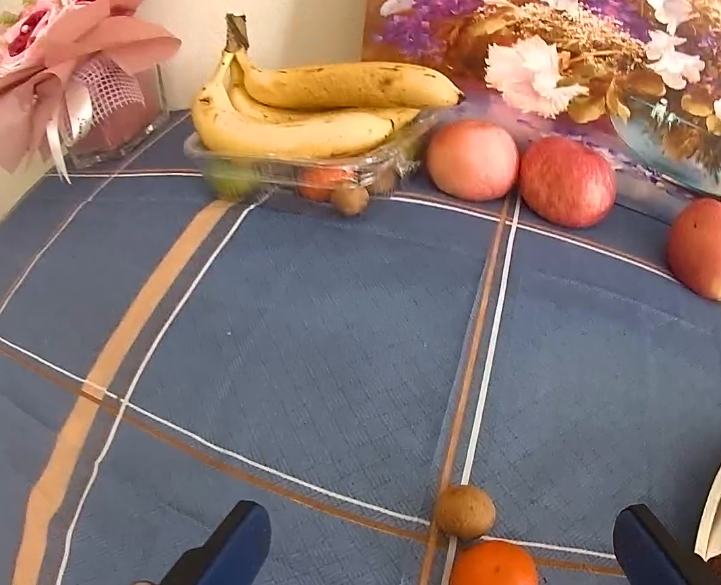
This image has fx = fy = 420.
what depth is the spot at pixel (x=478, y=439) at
about 7.4 in
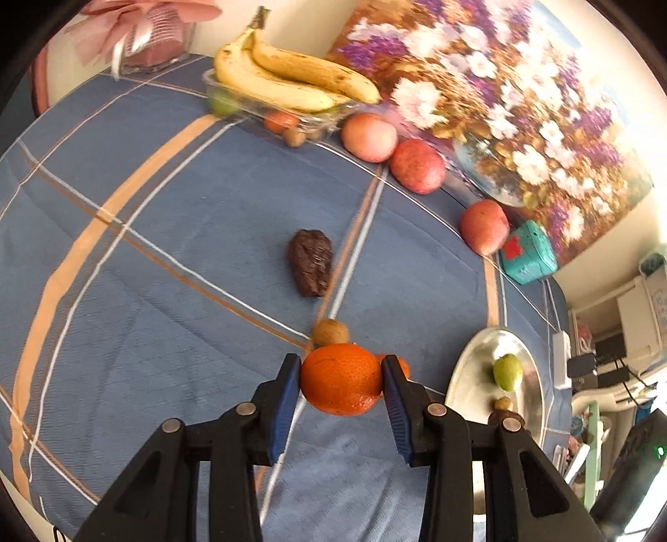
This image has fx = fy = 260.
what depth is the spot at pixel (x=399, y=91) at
about 10.5 in
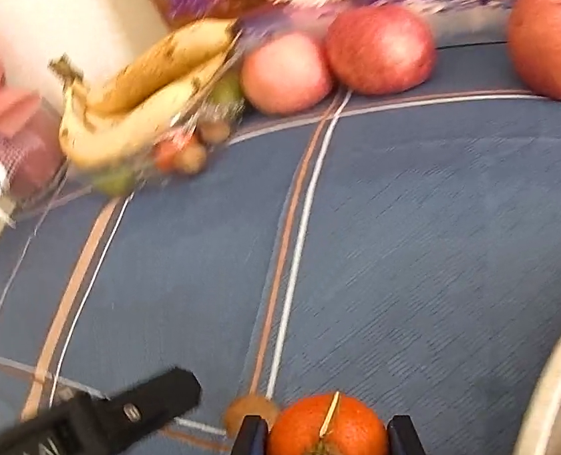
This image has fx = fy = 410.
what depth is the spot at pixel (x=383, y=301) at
about 7.2 in
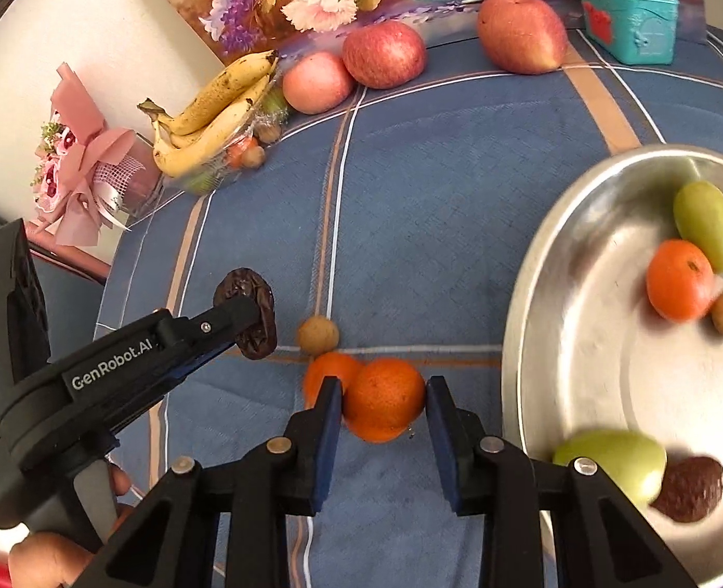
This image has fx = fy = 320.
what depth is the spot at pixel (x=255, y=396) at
about 8.6 in
